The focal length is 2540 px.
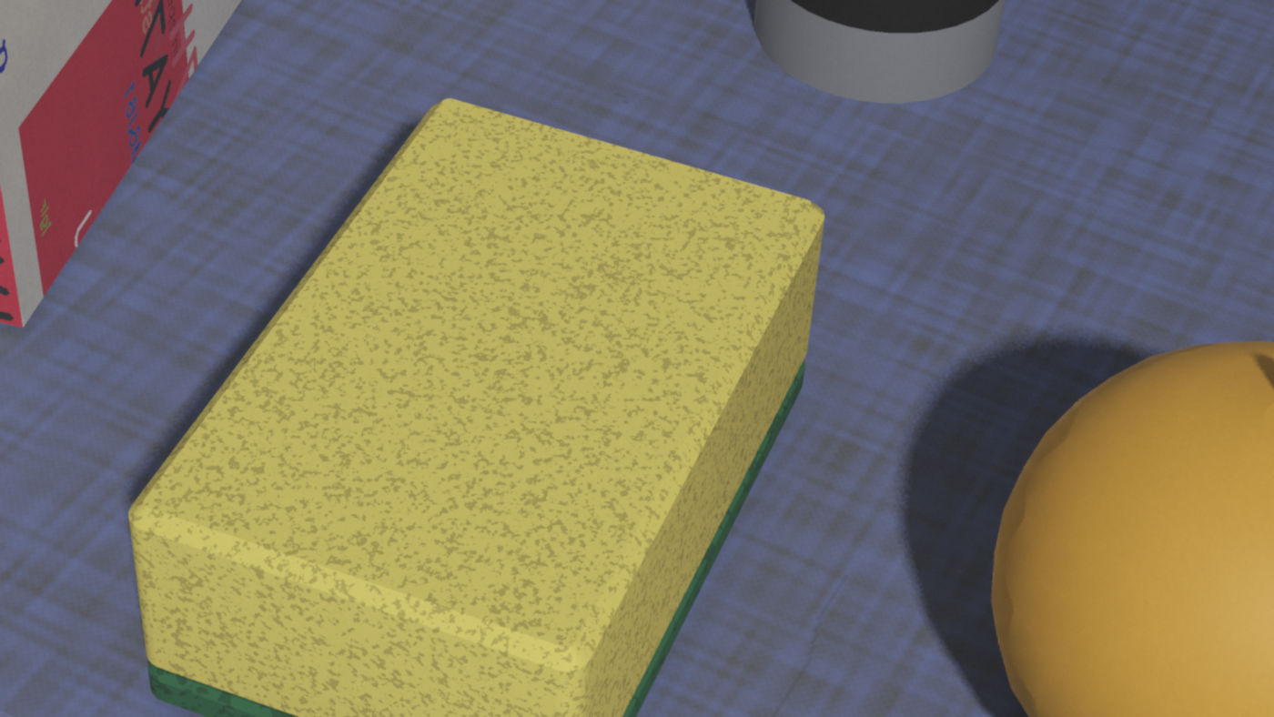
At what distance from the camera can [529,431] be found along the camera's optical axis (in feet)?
1.08

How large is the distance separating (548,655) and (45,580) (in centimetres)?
8.8

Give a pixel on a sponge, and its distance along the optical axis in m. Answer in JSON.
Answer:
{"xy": [481, 438], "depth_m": 0.327}

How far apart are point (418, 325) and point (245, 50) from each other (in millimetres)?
121

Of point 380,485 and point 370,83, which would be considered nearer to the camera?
point 380,485

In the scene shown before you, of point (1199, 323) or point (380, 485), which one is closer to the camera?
point (380, 485)

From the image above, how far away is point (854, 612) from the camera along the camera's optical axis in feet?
1.17

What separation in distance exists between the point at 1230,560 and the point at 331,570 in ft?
0.35

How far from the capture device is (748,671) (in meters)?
0.35

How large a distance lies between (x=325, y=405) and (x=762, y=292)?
0.06 metres

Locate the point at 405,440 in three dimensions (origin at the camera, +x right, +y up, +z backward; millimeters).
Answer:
(-30, -11, -326)

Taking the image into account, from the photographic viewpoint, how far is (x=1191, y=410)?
0.31 meters

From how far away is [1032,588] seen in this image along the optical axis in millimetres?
311

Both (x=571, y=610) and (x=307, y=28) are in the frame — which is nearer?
(x=571, y=610)

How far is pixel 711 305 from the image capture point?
13.70 inches

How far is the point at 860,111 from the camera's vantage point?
0.44m

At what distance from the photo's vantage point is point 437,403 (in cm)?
33.1

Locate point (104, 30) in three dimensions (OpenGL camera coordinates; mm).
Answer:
(-83, 51, -396)
